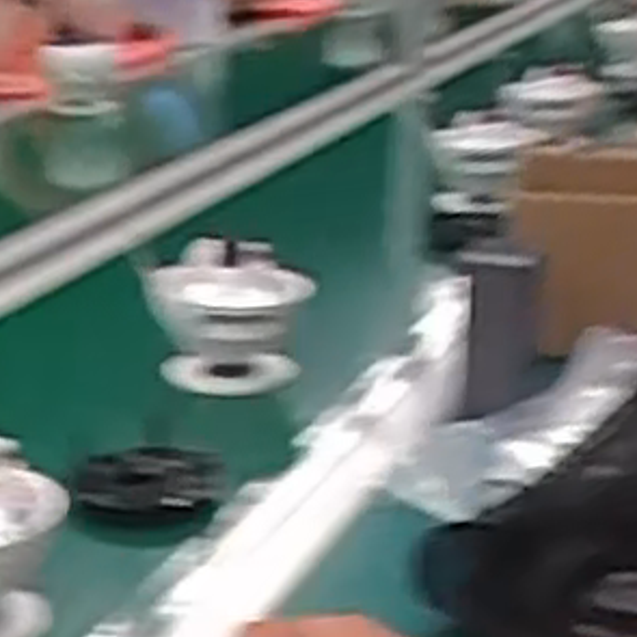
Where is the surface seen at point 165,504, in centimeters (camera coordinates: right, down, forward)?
(-10.0, 12.1, 99.8)

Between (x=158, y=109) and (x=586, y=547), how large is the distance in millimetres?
2173

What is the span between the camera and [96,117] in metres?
2.468

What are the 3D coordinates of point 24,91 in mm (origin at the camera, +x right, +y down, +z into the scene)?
(-462, -356, 2434)

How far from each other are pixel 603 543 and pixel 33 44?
70.26 inches

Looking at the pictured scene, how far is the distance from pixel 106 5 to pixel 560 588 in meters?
2.066

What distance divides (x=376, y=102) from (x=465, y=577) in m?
1.711

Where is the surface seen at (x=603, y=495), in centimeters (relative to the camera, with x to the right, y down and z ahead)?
(15.7, 9.8, 86.6)

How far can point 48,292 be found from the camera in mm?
1565

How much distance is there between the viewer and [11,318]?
4.710 ft

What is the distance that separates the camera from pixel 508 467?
1034mm

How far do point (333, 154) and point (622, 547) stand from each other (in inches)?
58.23

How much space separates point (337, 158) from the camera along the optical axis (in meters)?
2.278

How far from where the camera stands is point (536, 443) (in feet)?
3.228

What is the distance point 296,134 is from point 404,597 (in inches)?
58.35

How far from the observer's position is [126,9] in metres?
2.787

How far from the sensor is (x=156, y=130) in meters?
2.889

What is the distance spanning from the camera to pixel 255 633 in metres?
0.719
